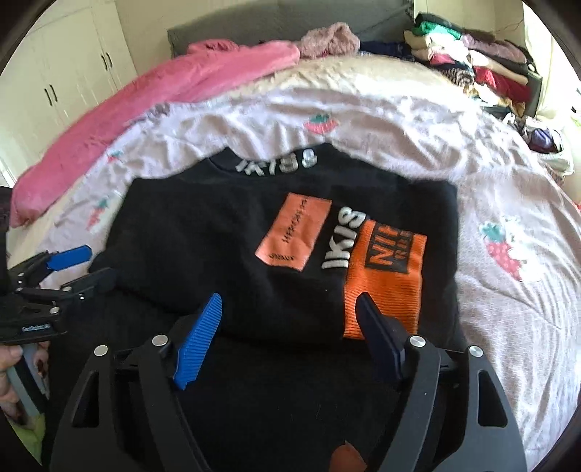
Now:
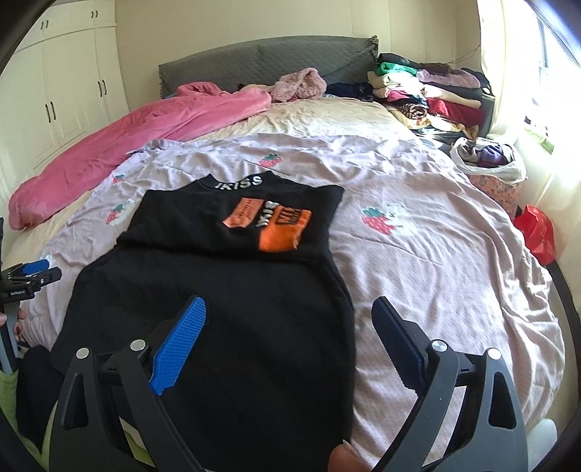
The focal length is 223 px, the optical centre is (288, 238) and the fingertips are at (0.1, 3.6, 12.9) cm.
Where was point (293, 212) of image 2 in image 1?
[396, 238]
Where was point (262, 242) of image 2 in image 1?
[347, 317]
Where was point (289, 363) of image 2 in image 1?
out of view
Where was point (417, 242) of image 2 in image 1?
[545, 294]
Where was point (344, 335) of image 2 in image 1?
out of view
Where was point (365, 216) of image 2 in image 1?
[487, 241]
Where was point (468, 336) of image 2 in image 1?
out of view
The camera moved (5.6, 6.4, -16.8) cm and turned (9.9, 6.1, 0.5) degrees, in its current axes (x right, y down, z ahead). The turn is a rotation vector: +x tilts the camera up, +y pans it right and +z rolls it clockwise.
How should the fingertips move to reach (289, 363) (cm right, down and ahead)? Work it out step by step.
Match in image 1: out of view, so can't triangulate
Depth by eye ≈ 17.9 cm
Right of the camera ≈ 0.1 cm
Down from the camera ≈ 11.2 cm
Offset = (right, down, depth) − fingertips = (0.1, 11.2, 17.9) − (0.1, 3.6, 12.9) = (0.0, 7.6, 5.0) cm
Between the fingers? no
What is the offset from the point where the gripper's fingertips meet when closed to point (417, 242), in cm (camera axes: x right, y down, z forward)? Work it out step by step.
Match in image 1: (545, 294)
Lens distortion: too large to triangulate
Depth by eye ≈ 28.0 cm
Right of the camera ≈ 18.3 cm
Down from the camera ≈ 0.6 cm
Offset = (right, down, depth) − fingertips = (18.3, 0.6, 28.0) − (0.1, 3.6, 12.9) = (18.2, -3.0, 15.1) cm
Between the fingers? no
